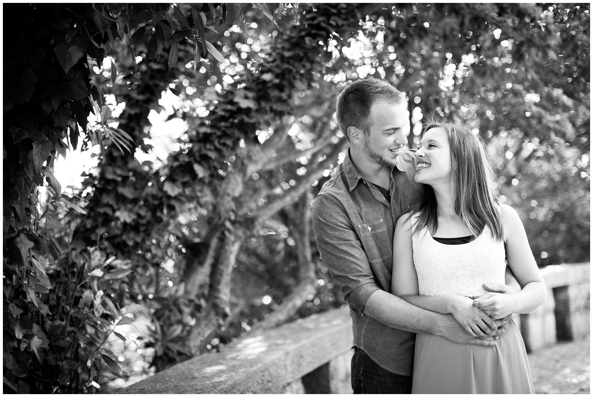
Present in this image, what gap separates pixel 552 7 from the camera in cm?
335

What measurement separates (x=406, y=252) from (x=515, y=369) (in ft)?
2.09

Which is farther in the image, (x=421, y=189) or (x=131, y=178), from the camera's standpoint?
(x=131, y=178)

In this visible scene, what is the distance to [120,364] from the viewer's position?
3.47 meters

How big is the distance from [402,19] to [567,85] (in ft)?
5.21

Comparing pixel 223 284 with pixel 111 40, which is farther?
pixel 223 284

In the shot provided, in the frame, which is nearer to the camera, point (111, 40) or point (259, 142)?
point (111, 40)

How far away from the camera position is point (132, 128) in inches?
141

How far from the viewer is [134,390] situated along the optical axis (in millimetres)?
2566

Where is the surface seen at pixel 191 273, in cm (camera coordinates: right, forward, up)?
(-94, 429, -67)

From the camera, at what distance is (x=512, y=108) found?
17.1 feet

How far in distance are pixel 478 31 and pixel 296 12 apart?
1.77m

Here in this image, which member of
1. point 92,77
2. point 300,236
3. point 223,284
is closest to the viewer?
point 92,77

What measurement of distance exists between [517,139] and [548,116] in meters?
2.07

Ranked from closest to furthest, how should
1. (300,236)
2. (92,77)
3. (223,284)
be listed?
1. (92,77)
2. (223,284)
3. (300,236)

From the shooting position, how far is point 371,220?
7.33 ft

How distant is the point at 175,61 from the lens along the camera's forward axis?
1934 millimetres

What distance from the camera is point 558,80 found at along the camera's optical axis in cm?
422

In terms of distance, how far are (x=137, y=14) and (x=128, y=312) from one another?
156 centimetres

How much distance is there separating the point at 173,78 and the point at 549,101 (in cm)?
374

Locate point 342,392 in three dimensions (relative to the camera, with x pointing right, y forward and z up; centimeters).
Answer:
(37, 389, -158)

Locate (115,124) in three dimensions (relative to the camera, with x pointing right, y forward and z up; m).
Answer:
(-1.36, 3.63, 0.56)

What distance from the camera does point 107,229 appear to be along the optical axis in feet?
11.0
